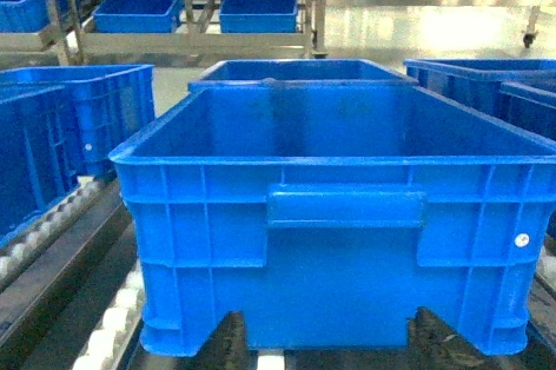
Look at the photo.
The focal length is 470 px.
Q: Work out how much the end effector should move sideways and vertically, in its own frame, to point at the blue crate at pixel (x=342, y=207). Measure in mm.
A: 29 mm to the right, then 64 mm down
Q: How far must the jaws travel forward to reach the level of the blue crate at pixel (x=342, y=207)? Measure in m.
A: 0.196 m
